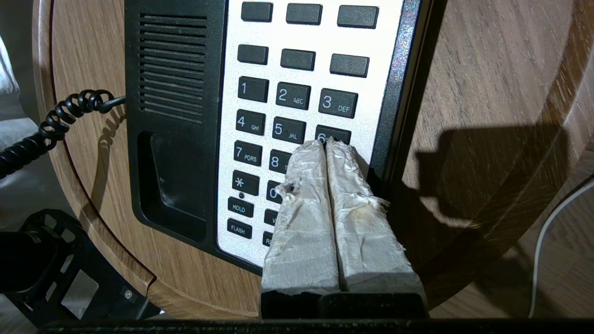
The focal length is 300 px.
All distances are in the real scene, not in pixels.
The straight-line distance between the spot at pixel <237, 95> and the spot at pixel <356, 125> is six centimetres.
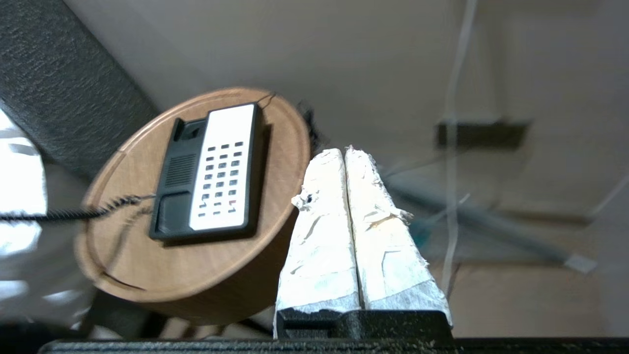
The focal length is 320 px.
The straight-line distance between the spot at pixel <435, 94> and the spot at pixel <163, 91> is sixty-six centimetres.
